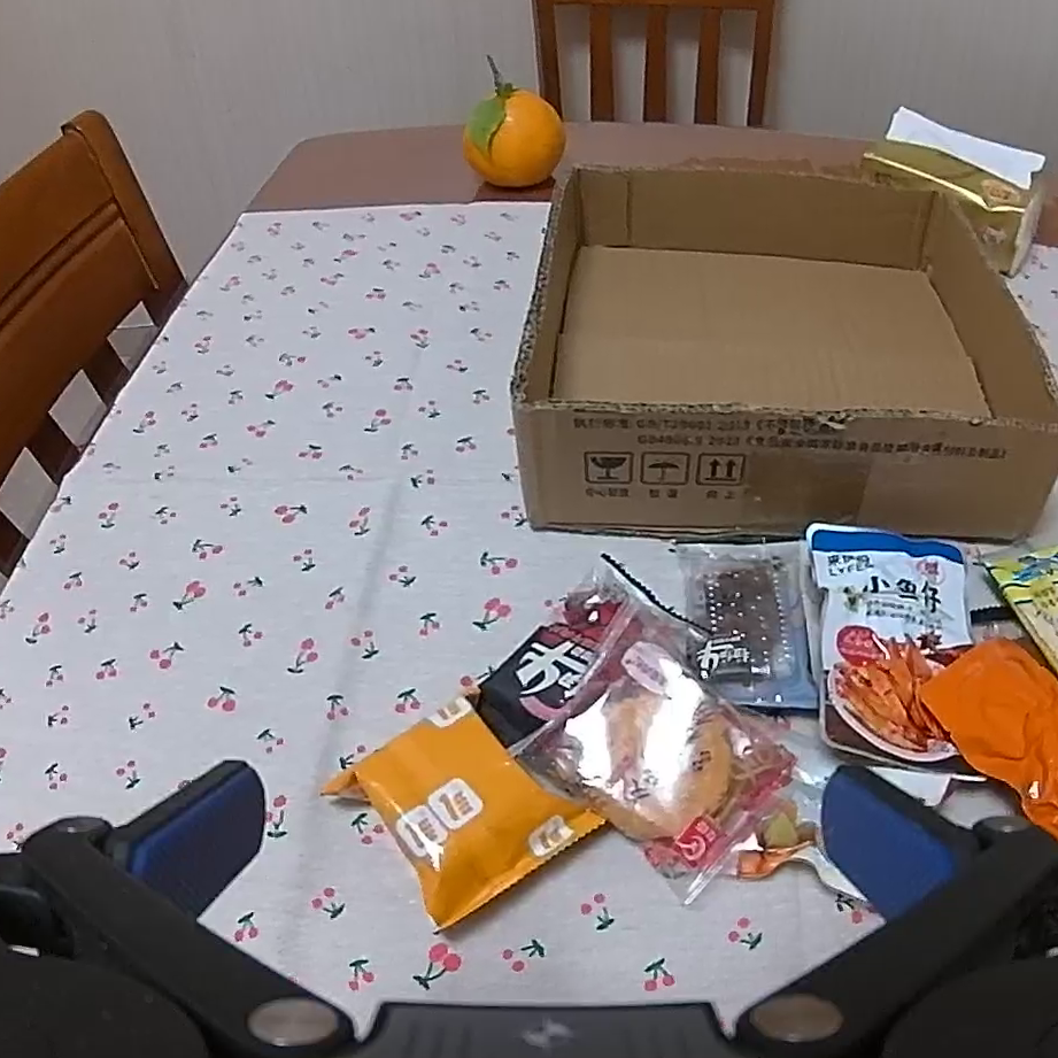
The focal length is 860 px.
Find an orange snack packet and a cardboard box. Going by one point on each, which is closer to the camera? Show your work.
Orange snack packet: at (462, 809), depth ~ 28.3 cm
Cardboard box: at (774, 353), depth ~ 45.4 cm
Depths: 28.3 < 45.4
Closer to the camera: orange snack packet
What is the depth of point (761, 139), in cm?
68.1
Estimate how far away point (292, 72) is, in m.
1.24
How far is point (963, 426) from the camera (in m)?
0.33
